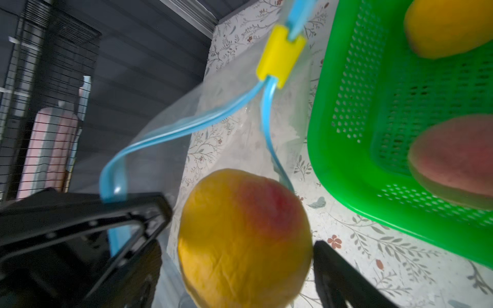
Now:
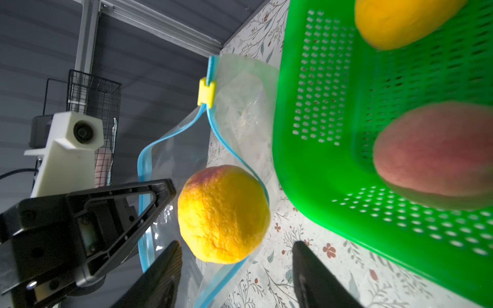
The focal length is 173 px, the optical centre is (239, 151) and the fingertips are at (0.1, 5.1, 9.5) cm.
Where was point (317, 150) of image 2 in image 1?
[346, 145]
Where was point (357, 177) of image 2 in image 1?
[377, 175]
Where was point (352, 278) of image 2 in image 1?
[357, 267]
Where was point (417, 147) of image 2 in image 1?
[483, 152]
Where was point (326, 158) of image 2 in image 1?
[351, 153]
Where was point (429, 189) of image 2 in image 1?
[482, 191]
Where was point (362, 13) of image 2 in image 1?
[423, 15]
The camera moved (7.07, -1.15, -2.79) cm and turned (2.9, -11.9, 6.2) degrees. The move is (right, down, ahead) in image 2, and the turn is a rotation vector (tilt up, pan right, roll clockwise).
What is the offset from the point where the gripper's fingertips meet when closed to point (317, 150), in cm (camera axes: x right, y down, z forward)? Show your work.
Match in image 1: (346, 145)
Lens distortion: small
With the camera's turn undone = (346, 145) rotated by (-2.9, 11.9, -6.2) degrees = (402, 138)
Parallax in x = 402 − 317 = 85 px
Pixels from centre = 402 − 239 = 163 px
Depth = (focal length × move right − pixels from centre × move ahead) ÷ parallax = (173 × 7.07 − 163 × (-2.79)) ÷ 85 = (1223.11 − (-454.77)) ÷ 85 = 1677.88 ÷ 85 = 19.7 cm
Right of the camera = (x − centre x) × depth ÷ focal length = (317 − 239) × 19.7 ÷ 173 = 8.9 cm
Down from the camera = (y − centre y) × depth ÷ focal length = (150 − 151) × 19.7 ÷ 173 = -0.1 cm
From the fingertips = (right, down, depth) − fingertips = (8.9, -0.1, 19.7) − (0.1, 5.1, 9.5) = (8.8, -5.2, 10.2) cm
Between the fingers? no
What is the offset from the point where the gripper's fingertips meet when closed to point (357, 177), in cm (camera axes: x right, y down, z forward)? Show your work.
Match in image 1: (377, 175)
Lens distortion: small
With the camera's turn undone = (377, 175) rotated by (-2.9, 11.9, -6.2) degrees = (453, 170)
Parallax in x = 453 − 357 = 96 px
Pixels from centre = 453 − 239 = 214 px
Depth = (focal length × move right − pixels from centre × move ahead) ÷ parallax = (173 × 7.07 − 214 × (-2.79)) ÷ 96 = (1223.11 − (-597.06)) ÷ 96 = 1820.17 ÷ 96 = 19.0 cm
Right of the camera ≈ 13.0 cm
Down from the camera ≈ 2.7 cm
From the fingertips = (right, down, depth) − fingertips = (13.0, 2.7, 19.0) − (0.1, 5.1, 9.5) = (12.9, -2.4, 9.5) cm
Between the fingers? no
